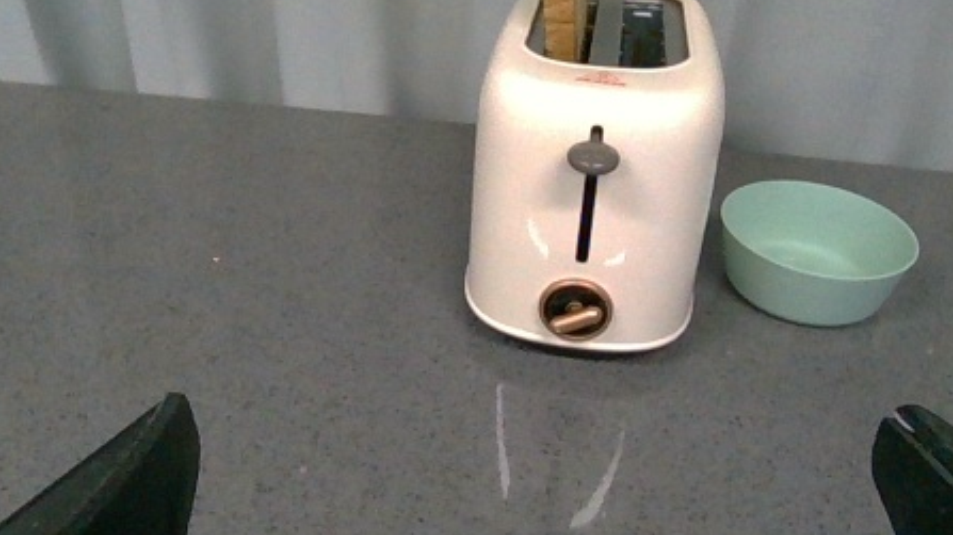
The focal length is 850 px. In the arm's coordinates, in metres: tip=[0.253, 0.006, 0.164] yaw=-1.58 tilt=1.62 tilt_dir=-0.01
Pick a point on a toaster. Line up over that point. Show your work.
Toaster: pixel (598, 148)
Where the gripper would land: below the picture
Offset right in the picture ≈ 0.060 m
Offset up in the picture ≈ 0.289 m
Picture right, in the arm's axes = (cos(yaw), sin(yaw)) = (cos(-1.58), sin(-1.58)) = (-0.009, -1.000)
Picture up, in the arm's axes = (-sin(yaw), cos(yaw)) = (1.000, -0.009)
Move = offset right * picture right + offset up * picture up = 0.060 * (-0.009, -1.000) + 0.289 * (1.000, -0.009) = (0.288, -0.063) m
New position = tip + move = (0.253, 0.006) + (0.288, -0.063) = (0.541, -0.057) m
Distance to move = sqrt(0.288^2 + (-0.063)^2) = 0.295 m
Lined up already (within 0.02 m)? 0.295 >= 0.02, so no
